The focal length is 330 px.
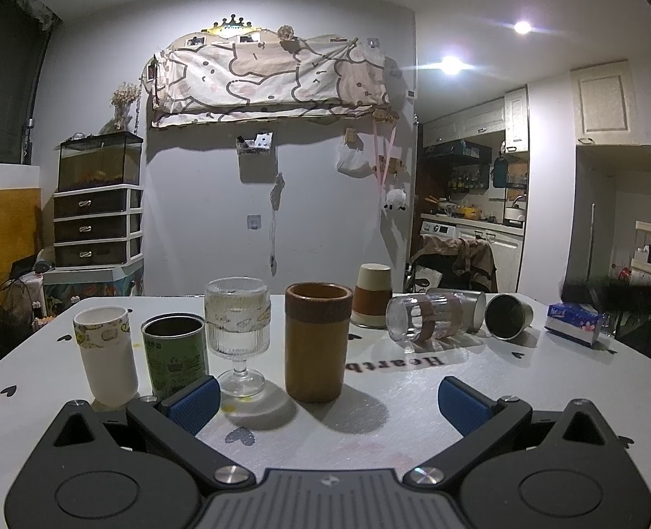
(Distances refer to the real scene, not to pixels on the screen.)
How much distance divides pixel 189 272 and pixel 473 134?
8.393ft

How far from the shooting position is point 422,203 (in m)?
3.512

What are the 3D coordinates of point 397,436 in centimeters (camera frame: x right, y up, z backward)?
(7.0, -16.6, -28.6)

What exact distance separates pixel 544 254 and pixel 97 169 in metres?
2.362

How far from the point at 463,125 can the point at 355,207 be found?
2.070 metres

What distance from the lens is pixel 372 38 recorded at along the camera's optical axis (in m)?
1.227

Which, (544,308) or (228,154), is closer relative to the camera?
(544,308)

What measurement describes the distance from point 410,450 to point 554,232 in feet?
6.472

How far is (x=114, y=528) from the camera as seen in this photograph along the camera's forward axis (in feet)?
0.111

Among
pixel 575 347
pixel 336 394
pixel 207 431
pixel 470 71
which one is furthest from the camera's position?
pixel 470 71

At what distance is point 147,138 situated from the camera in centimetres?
114.3

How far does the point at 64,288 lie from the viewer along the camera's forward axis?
2.929ft

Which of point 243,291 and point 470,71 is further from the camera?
point 470,71

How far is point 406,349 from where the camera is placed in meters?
0.490

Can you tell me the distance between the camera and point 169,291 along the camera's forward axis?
1.279m

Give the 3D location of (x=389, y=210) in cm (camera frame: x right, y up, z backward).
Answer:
(26.9, 23.3, -138.6)

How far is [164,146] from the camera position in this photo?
45.97 inches

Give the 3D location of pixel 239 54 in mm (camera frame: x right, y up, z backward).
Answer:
(-348, 874, -1132)

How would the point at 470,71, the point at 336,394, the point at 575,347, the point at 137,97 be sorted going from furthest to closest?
the point at 470,71 > the point at 137,97 > the point at 575,347 > the point at 336,394

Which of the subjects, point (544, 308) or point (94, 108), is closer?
point (544, 308)

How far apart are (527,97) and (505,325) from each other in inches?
82.43

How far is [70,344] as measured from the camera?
0.414 meters

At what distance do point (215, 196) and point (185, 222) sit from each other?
0.529ft
